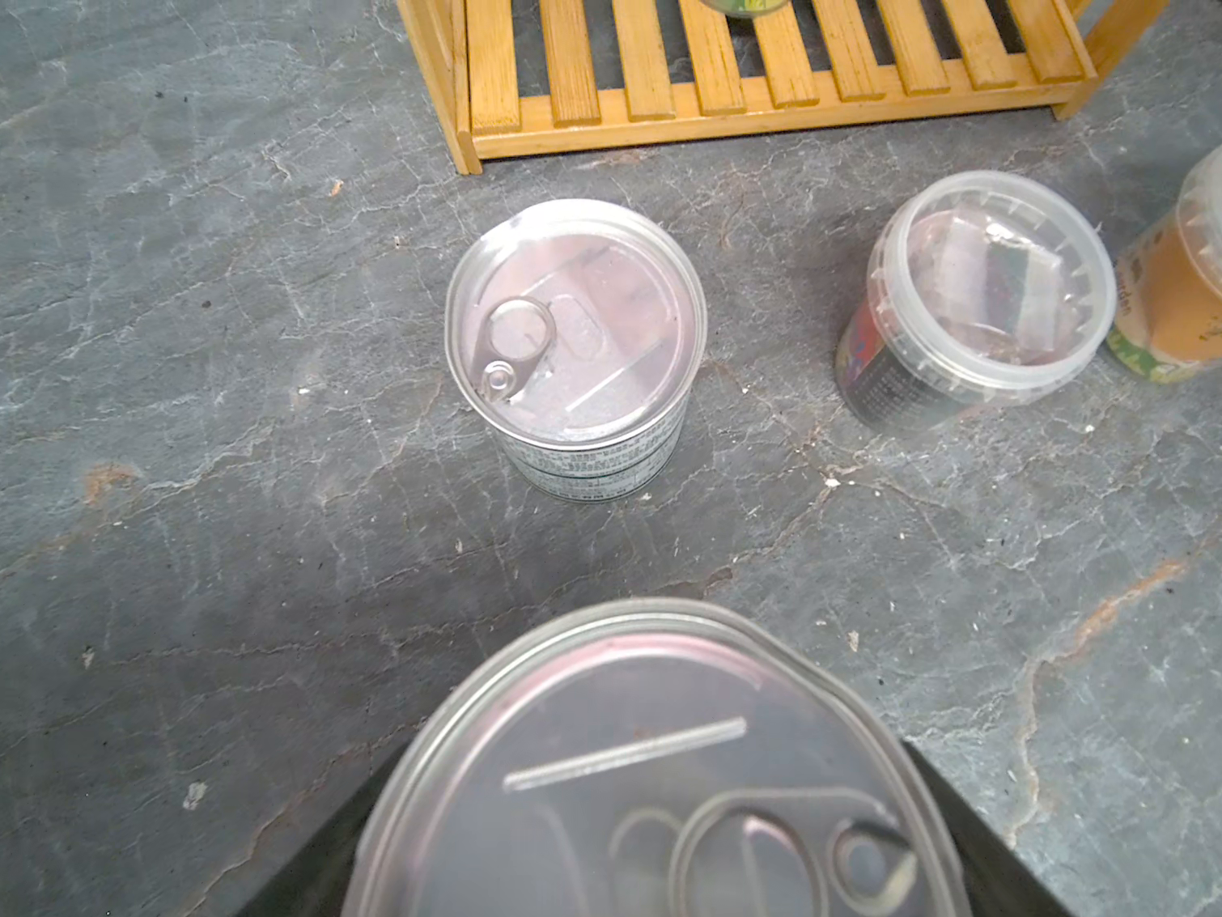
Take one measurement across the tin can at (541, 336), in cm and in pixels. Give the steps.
Actual size ~ 7.3 cm
Edge pixels: (446, 308), (692, 382)
Apparent size = sqrt((692 - 446)**2 + (382 - 308)**2) = 257 px
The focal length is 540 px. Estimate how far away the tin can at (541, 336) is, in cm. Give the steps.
Depth = focal length * actual size / apparent size = 540 * 7.3 / 257 = 15.3 cm
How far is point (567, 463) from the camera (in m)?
0.158
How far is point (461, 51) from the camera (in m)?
0.230
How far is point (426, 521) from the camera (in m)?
0.201
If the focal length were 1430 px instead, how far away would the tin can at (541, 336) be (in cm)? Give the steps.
Depth = focal length * actual size / apparent size = 1430 * 7.3 / 257 = 40.6 cm
